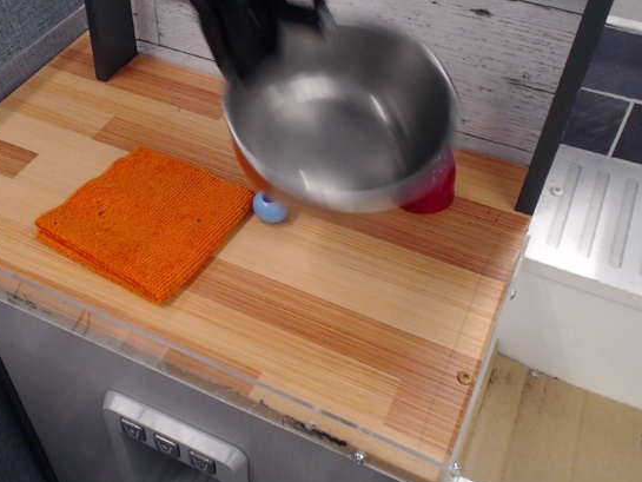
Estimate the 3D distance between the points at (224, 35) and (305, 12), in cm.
5.4
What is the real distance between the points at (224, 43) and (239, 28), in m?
0.023
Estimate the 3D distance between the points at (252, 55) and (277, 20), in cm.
2.4
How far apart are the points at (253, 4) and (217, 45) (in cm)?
4.0
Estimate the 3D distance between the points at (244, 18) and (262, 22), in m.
0.010
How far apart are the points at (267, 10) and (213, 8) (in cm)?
2.9
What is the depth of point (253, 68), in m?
0.363
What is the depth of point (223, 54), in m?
0.370
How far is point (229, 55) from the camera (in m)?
0.373
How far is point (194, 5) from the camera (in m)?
0.353
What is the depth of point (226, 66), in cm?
37.6
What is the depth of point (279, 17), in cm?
33.8
